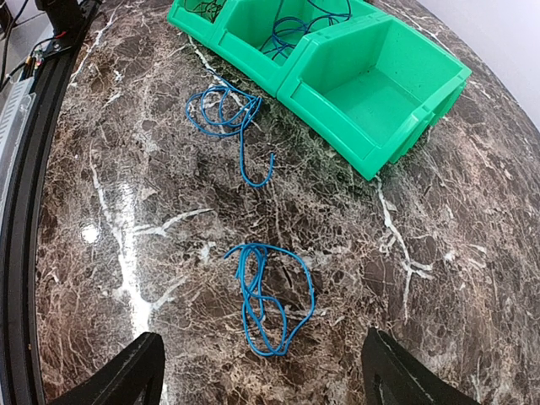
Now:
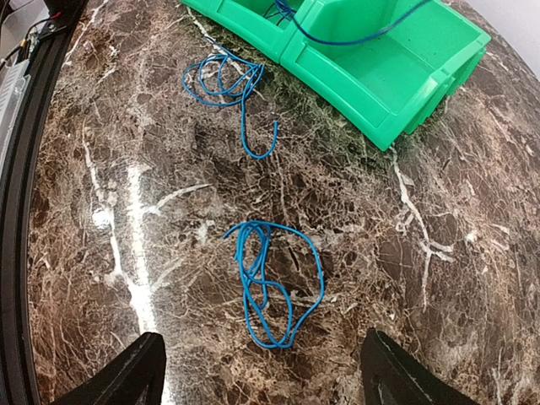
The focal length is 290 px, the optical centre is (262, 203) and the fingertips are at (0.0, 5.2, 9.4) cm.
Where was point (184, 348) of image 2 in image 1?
[188, 357]
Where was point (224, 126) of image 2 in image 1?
[224, 155]
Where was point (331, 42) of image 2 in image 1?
[324, 77]
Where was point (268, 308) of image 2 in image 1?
[264, 321]
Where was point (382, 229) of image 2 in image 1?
[367, 251]
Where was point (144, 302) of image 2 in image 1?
[151, 315]
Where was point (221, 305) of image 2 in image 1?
[222, 318]
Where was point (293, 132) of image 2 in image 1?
[287, 162]
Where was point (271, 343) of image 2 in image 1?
[268, 351]
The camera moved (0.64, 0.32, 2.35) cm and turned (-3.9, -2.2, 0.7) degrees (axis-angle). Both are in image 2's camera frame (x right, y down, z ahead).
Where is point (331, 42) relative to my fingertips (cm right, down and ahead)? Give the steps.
In image 1: (324, 77)
Lens distortion: too large to triangulate
Depth ≈ 23.7 cm
Right of the camera ≈ 6.4 cm
Down from the camera ≈ -15.0 cm
From the fingertips = (right, down, depth) - fingertips = (6.4, -15.0, 23.7) - (0.0, 5.2, 9.4) = (6.4, -20.2, 14.3) cm
Between the fingers? no
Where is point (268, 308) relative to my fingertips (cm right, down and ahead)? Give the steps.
In image 1: (264, 321)
Lens distortion: small
Without the rotation = (264, 321) rotated by (3.9, 2.2, -0.7) degrees = (276, 299)
Disparity in y = 299 - 308 = -9 px, too small to triangulate
Depth ≈ 18.3 cm
Right of the camera ≈ 0.4 cm
Down from the camera ≈ 6.9 cm
From the fingertips = (right, down, depth) - fingertips = (0.4, 6.9, 18.3) - (0.0, 5.2, 9.4) = (0.4, 1.7, 8.9) cm
Between the fingers? no
